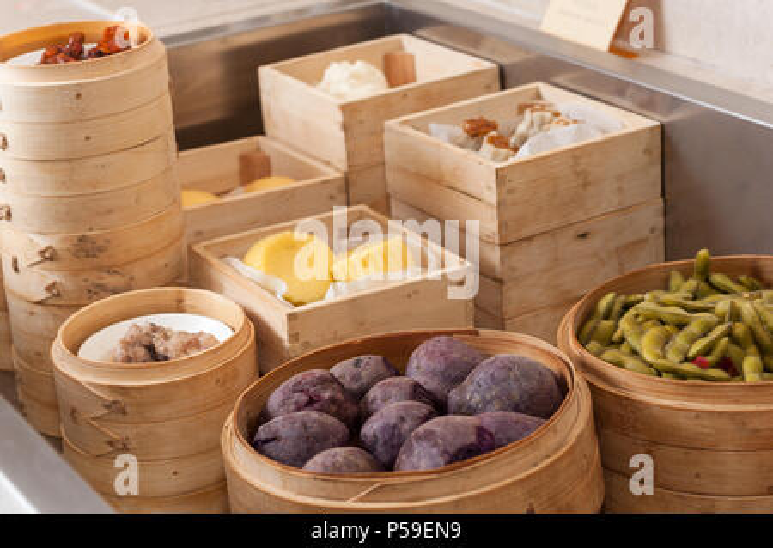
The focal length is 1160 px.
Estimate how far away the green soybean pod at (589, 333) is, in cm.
198.5
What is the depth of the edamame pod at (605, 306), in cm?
201.2
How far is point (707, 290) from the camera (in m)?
2.033
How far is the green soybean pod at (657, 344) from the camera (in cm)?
187.7
